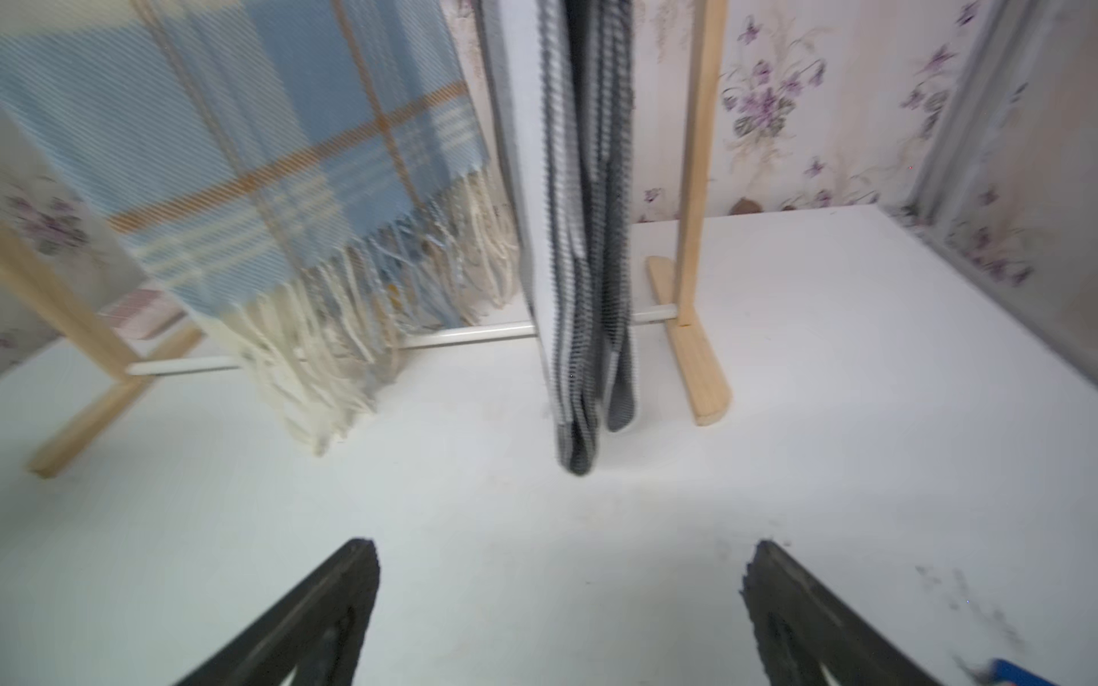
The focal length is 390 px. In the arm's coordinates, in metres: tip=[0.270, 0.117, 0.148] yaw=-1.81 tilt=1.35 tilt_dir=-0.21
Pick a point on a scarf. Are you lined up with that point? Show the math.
Scarf: pixel (265, 134)
Going straight down, the gripper lands: below the image
Gap right in the image ≈ -0.179 m
Gap up in the image ≈ 0.225 m
Image right, in the arm's axes = (cos(yaw), sin(yaw)) = (cos(-1.81), sin(-1.81)) = (-0.237, -0.972)
Image up, in the arm's axes = (-sin(yaw), cos(yaw)) = (0.972, -0.237)
Move = gap right × image right + gap up × image up = -0.179 × (-0.237, -0.972) + 0.225 × (0.972, -0.237) = (0.261, 0.121) m
Target = tip + move = (0.270, 0.117) + (0.261, 0.121) = (0.531, 0.238) m
Distance to move = √(0.261² + 0.121²) = 0.288 m
Lined up (within 0.02 m)? 0.288 ≥ 0.02, so no
